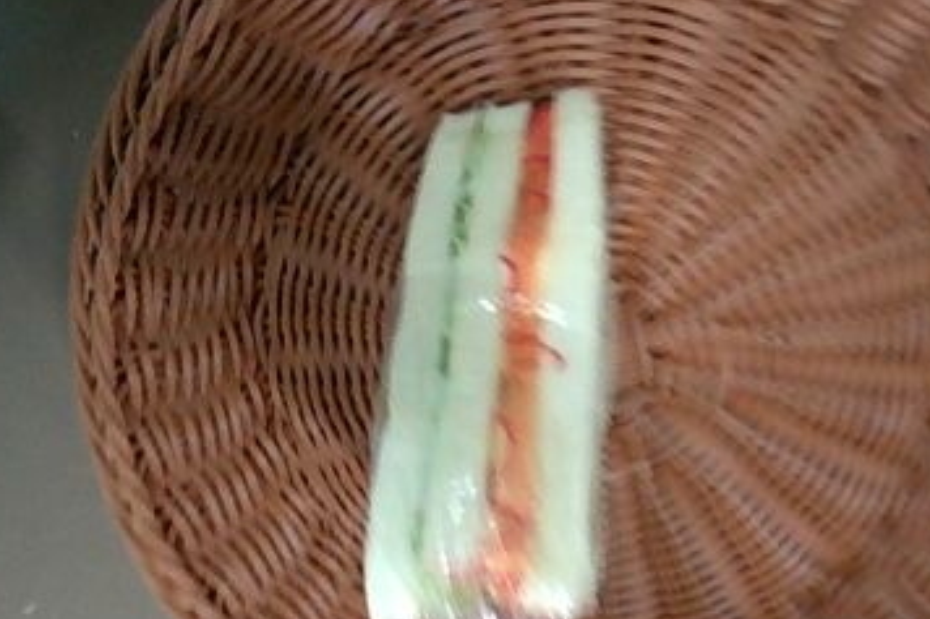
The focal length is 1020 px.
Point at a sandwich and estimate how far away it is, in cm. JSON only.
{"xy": [497, 382], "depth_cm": 25.0}
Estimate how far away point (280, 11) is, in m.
0.276
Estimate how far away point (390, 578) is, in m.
0.244
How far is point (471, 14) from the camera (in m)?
0.296
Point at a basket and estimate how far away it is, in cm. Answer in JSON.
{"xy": [892, 301], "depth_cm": 30.8}
